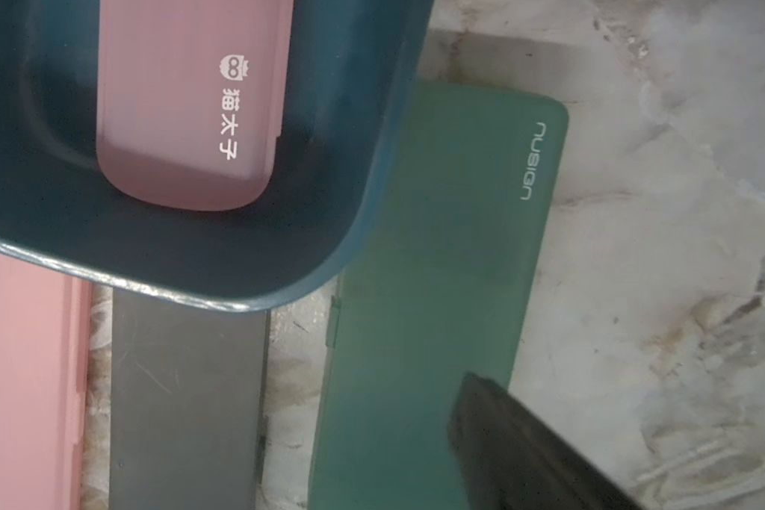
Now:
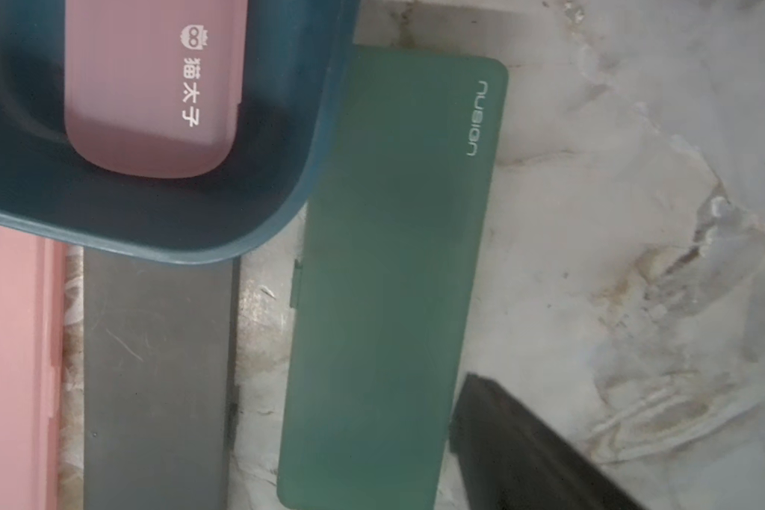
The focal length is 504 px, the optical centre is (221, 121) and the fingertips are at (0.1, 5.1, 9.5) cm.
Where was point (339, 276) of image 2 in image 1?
[381, 315]
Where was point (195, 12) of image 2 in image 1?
[235, 41]
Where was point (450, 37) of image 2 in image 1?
[502, 70]
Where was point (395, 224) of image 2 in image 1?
[441, 266]
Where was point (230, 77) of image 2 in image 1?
[270, 109]
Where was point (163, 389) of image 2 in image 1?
[191, 419]
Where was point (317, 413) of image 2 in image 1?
[351, 453]
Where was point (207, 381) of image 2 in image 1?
[237, 413]
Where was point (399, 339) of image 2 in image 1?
[441, 383]
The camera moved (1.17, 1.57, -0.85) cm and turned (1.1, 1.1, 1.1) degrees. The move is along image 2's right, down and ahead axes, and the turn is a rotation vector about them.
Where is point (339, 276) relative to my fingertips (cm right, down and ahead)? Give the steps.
In image 1: (381, 315)
Lens distortion: small
With the camera's turn undone = (381, 315) rotated by (-1.1, -1.1, -1.1) degrees = (375, 322)
Parallax in y = 322 - 276 = 46 px
Pixels from centre = 322 - 121 = 201 px
Depth = (focal length × move down - pixels from centre × move ahead) / parallax = (504 × 1.57 - 201 × (-0.85)) / 46 = (791.28 - (-170.85)) / 46 = 962.13 / 46 = 20.9 cm
Right of the camera ≈ 4.9 cm
Down from the camera ≈ 6.0 cm
From the fingertips = (right, down, depth) - fingertips = (4.9, 6.0, 20.9) - (0.1, 5.1, 9.5) = (4.8, 0.9, 11.4) cm
Would the fingertips close on that exact spot? no
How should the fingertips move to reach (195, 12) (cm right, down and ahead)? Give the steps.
In image 1: (235, 41)
Lens distortion: small
With the camera's turn undone = (235, 41) rotated by (-1.1, -1.1, -1.1) degrees = (224, 51)
Parallax in y = 51 - 12 = 39 px
Pixels from centre = 51 - 121 = -70 px
Depth = (focal length × move down - pixels from centre × move ahead) / parallax = (504 × 1.57 - (-70) × (-0.85)) / 39 = (791.28 - 59.5) / 39 = 731.78 / 39 = 18.8 cm
Right of the camera ≈ -1.0 cm
Down from the camera ≈ -3.8 cm
From the fingertips = (right, down, depth) - fingertips = (-1.0, -3.8, 18.8) - (0.1, 5.1, 9.5) = (-1.1, -8.9, 9.3) cm
Would the fingertips close on that exact spot? no
